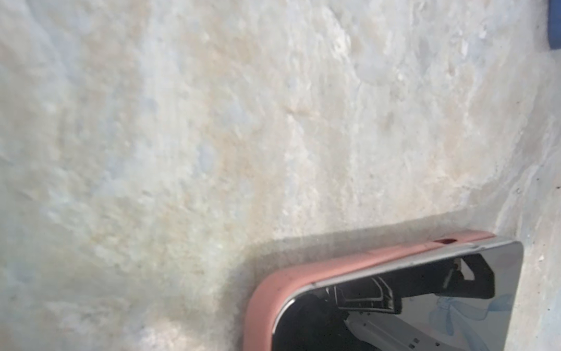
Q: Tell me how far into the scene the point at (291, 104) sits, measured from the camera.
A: 10.3 cm
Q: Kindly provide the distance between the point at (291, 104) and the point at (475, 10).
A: 10.5 cm
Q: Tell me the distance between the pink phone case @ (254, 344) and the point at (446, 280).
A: 8.5 cm
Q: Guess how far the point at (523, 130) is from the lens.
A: 20.4 cm
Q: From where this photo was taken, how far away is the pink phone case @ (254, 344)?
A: 9.0 cm
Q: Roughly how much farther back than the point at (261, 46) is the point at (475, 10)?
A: 6.4 cm
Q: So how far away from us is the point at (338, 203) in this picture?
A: 11.8 cm
